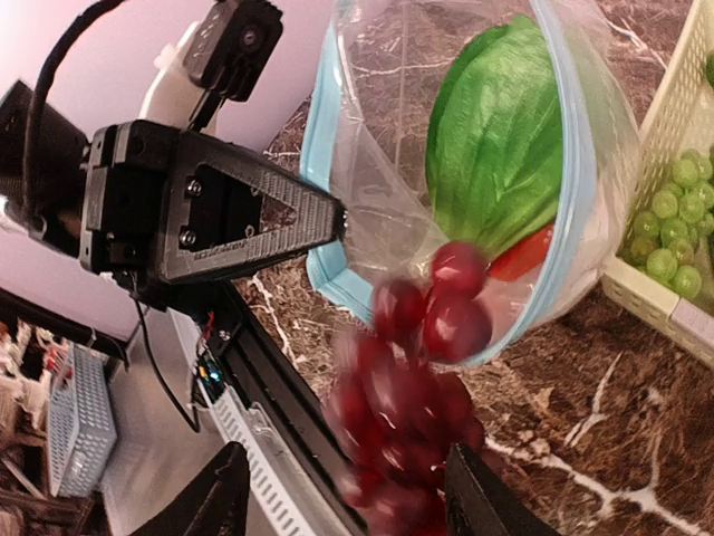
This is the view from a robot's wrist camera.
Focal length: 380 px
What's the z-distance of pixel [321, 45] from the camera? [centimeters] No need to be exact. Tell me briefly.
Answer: Seen from the camera, pixel [321, 45] lies at a depth of 65 centimeters.
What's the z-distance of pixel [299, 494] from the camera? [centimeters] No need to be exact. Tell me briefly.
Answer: Seen from the camera, pixel [299, 494] lies at a depth of 31 centimeters.
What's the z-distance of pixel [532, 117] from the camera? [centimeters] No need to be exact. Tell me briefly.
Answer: Seen from the camera, pixel [532, 117] lies at a depth of 15 centimeters.
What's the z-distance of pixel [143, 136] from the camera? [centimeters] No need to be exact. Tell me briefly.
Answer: Seen from the camera, pixel [143, 136] lies at a depth of 13 centimeters.
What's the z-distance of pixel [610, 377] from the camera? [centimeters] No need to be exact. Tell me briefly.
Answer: Seen from the camera, pixel [610, 377] lies at a depth of 21 centimeters.
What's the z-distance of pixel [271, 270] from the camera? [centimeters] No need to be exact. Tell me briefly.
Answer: Seen from the camera, pixel [271, 270] lies at a depth of 48 centimeters.
